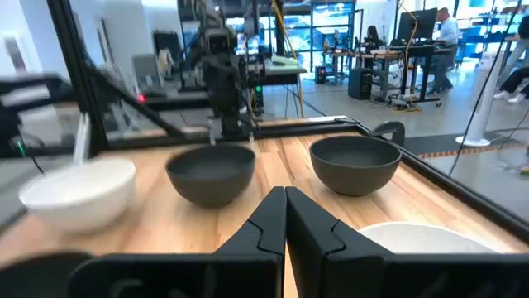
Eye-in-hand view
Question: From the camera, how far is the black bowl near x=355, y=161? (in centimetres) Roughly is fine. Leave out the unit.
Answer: 52

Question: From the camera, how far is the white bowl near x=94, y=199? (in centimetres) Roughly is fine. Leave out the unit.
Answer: 36

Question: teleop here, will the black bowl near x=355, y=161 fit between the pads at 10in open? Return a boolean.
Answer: true

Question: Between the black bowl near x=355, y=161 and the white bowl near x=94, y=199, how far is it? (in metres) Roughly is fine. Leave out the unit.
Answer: 0.44

